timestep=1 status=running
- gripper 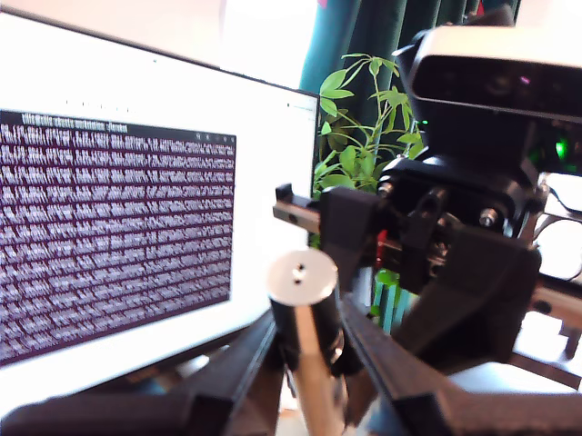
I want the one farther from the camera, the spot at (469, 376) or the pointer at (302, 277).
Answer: the spot at (469, 376)
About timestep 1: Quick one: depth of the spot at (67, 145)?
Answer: 33.8 cm
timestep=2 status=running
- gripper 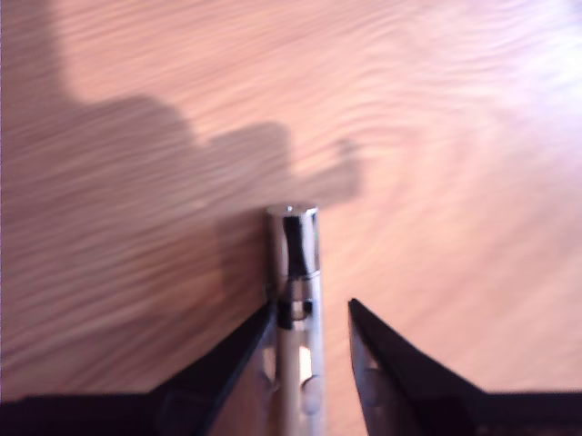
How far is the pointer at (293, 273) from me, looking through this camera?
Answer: 12.6 cm
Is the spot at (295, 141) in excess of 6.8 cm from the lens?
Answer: yep
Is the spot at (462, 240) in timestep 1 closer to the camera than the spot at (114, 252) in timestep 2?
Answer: nope
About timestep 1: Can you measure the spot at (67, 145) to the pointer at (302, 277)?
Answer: 32.2 cm
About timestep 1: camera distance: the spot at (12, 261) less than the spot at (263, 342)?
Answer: nope
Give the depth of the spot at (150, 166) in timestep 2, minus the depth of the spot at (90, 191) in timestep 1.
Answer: -23.8 cm
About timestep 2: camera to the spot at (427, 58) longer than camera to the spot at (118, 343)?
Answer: yep
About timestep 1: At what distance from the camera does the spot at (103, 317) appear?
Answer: 38.4 cm
